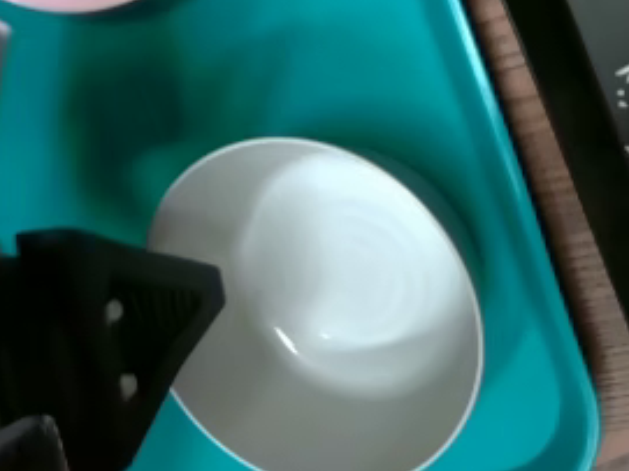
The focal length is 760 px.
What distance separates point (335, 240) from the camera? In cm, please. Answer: Around 28.0 centimetres.
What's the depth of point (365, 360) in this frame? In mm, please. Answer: Around 291 millimetres.
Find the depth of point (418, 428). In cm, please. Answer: Around 26.1 centimetres.
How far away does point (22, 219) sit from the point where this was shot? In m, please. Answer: Around 0.354 metres.
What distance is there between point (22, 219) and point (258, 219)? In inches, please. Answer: Around 4.9 inches.
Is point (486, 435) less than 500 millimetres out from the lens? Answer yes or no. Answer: Yes.
